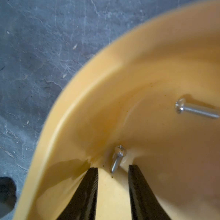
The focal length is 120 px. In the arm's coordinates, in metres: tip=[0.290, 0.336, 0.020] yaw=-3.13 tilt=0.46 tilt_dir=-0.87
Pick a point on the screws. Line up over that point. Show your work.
Screws: pixel (117, 158)
Spot straight below the gripper: (116, 171)
Gap right in the picture ≈ 0.002 m
Gap up in the picture ≈ 0.012 m
Picture right, in the arm's axes = (cos(yaw), sin(yaw)) = (cos(-3.13), sin(-3.13)) = (-1.000, -0.012)
Picture up, in the arm's axes = (-sin(yaw), cos(yaw)) = (0.012, -1.000)
Move = gap right × picture right + gap up × picture up = 0.002 × (-1.000, -0.012) + 0.012 × (0.012, -1.000) = (-0.002, -0.012) m
New position = tip + move = (0.290, 0.336) + (-0.002, -0.012) = (0.288, 0.324) m
Distance to move = √((-0.002)² + (-0.012)²) = 0.012 m
Already lined up (within 0.02 m)? 0.012 < 0.02, so yes
